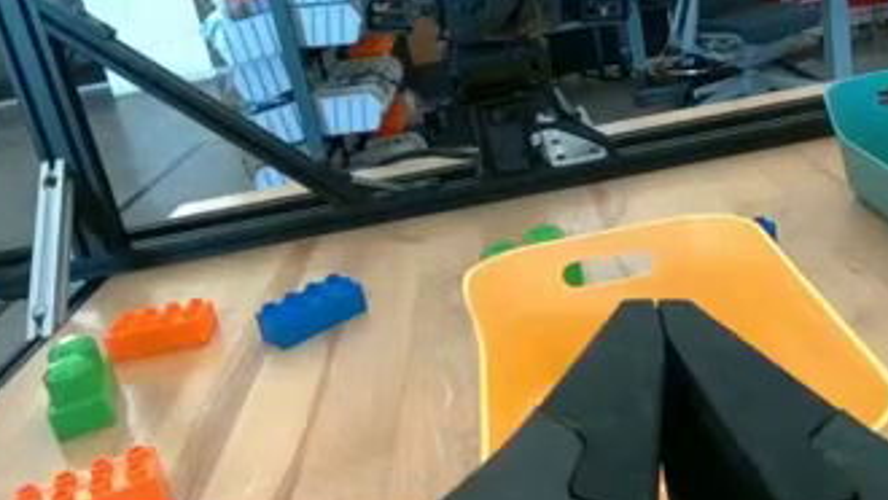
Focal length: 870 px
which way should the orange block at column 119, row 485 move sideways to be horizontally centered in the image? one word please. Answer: right
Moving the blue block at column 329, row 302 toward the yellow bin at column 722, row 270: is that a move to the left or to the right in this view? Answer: right
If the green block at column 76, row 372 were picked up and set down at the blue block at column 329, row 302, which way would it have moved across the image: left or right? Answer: right
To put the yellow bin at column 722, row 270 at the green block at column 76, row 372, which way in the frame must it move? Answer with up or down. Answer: down
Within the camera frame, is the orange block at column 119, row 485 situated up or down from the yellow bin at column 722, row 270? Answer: down
